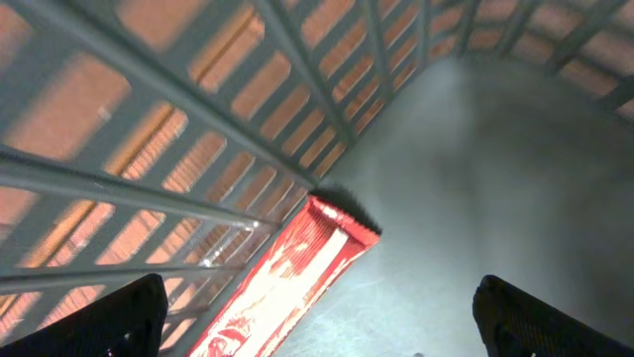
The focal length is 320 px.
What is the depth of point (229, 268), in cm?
19.8
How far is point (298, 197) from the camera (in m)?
0.207
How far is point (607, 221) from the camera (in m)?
0.182
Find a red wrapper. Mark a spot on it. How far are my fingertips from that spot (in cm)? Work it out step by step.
Where the fingertips would meet: pixel (316, 293), depth ≈ 9.5 cm
Red wrapper: pixel (324, 239), depth ≈ 20.2 cm
Ahead = object depth - fingertip depth = 20.2 - 9.5 = 10.7 cm
Right of the fingertips ≈ 0.4 cm
Down from the fingertips ≈ 0.4 cm
Straight-line distance = √(ahead² + right² + down²) = √(10.7² + 0.4² + 0.4²) = 10.7 cm
